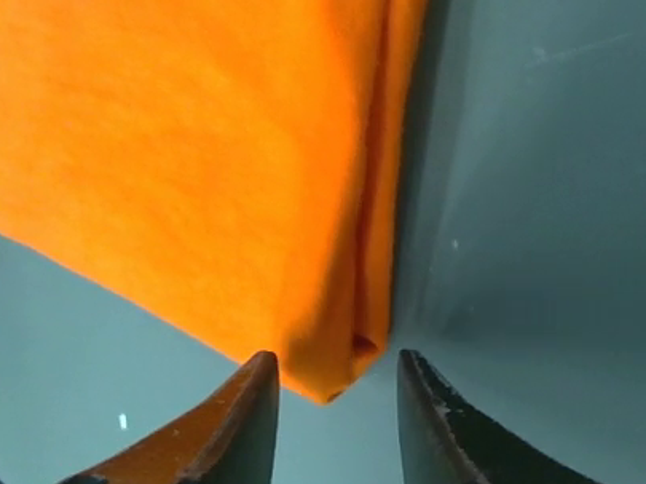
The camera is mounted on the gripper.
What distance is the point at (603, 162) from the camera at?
11.5 cm
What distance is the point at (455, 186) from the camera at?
13.4 cm
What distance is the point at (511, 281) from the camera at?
13.3 cm
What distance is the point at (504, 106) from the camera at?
12.3 cm
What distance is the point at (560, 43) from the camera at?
11.3 cm
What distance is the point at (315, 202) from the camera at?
14.3 cm
